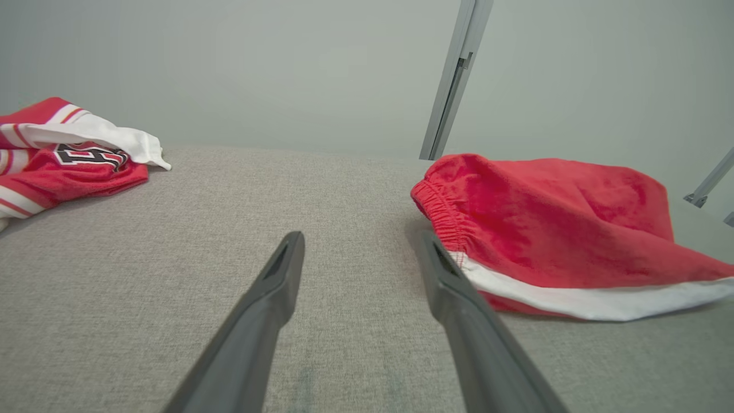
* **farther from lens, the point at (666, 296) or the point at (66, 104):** the point at (66, 104)
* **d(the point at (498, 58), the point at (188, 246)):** 72.8 centimeters
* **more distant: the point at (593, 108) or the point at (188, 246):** the point at (593, 108)
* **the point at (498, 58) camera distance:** 64.2 centimeters
